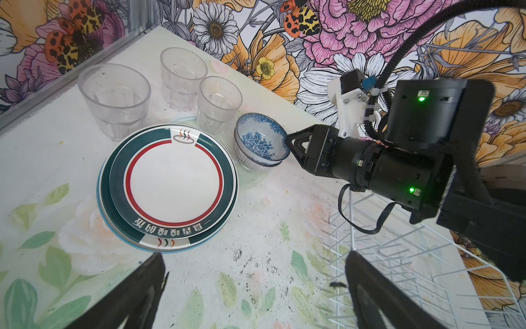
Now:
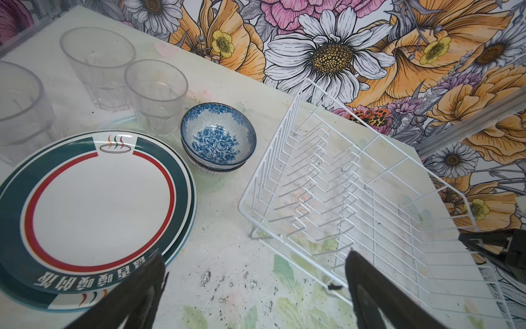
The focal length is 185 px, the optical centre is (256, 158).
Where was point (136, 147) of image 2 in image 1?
[197, 141]
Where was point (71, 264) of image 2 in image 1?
[153, 217]
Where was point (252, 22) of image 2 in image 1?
[294, 54]
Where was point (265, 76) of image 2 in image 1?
[297, 99]
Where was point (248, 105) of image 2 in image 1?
[280, 121]
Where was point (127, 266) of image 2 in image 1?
[189, 227]
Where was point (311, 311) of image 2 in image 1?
[320, 305]
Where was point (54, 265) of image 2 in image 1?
[142, 215]
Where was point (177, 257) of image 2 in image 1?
[218, 233]
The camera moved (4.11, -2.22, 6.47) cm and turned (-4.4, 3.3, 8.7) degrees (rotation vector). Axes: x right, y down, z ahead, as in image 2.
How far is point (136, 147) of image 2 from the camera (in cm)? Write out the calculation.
Same point in image 1: (197, 141)
Lens distortion: small
Without the rotation = (197, 141) rotated by (4.4, -3.3, -8.7) degrees = (181, 136)
Disparity in x = 181 - 136 = 45 px
Pixels from centre = 181 - 256 = -75 px
Depth = (focal length * move right - pixels from centre * move ahead) / disparity = (185 * 4.11 - (-75) * 6.47) / 45 = (760.35 - (-485.25)) / 45 = 1245.6 / 45 = 27.7 cm
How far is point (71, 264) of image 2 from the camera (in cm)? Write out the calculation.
Same point in image 1: (153, 217)
Lens distortion: small, but non-square pixels can throw off triangulation
Depth ~ 18.5 cm
